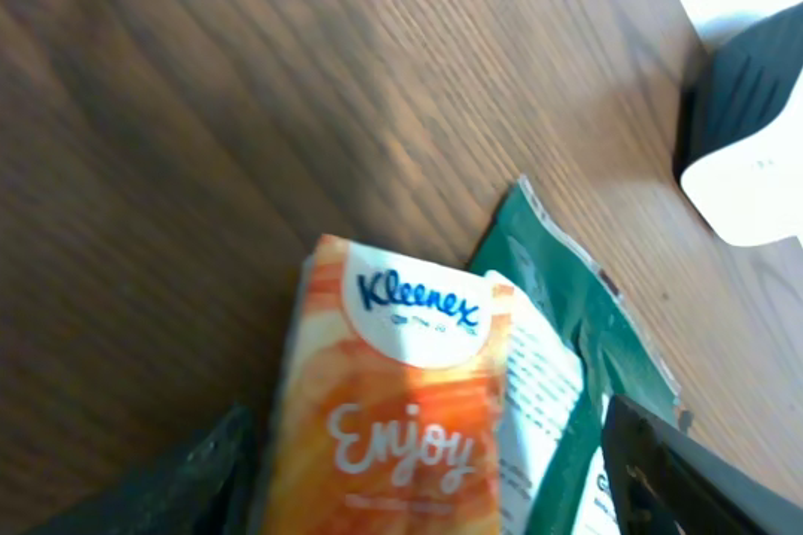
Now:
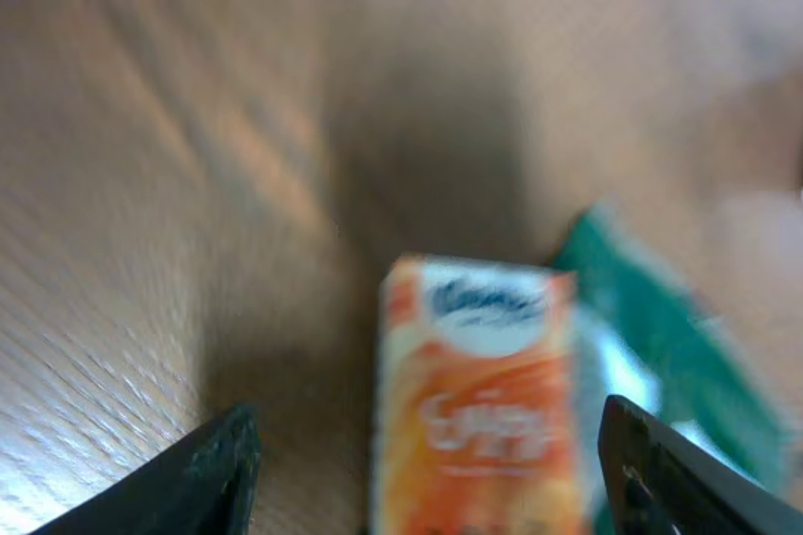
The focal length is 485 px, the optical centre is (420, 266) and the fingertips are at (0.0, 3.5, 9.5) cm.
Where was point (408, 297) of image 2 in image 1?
[332, 281]
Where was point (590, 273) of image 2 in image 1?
[518, 248]
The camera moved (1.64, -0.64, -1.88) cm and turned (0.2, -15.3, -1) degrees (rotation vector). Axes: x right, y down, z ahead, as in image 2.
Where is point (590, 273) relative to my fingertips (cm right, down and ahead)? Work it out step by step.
Match in image 1: (518, 248)
Lens distortion: small
Corrected for the turn = (518, 248) rotated by (-0.2, 15.3, 1) degrees = (664, 251)
Disparity in x = 664 - 590 = 74 px
Pixels from centre = 664 - 420 = 244 px
Depth = (focal length × move right - pixels from centre × move ahead) / disparity = (485 × 1.64 - 244 × (-1.88)) / 74 = (795.4 - (-458.72)) / 74 = 1254.12 / 74 = 16.9 cm
Right of the camera = (x - centre x) × depth / focal length = (590 - 420) × 16.9 / 485 = 5.9 cm
Down from the camera = (y - centre y) × depth / focal length = (273 - 266) × 16.9 / 485 = 0.2 cm
From the fingertips = (right, down, depth) - fingertips = (5.9, 0.2, 16.9) - (0.0, 3.5, 9.5) = (5.9, -3.3, 7.4) cm
Between the fingers? no
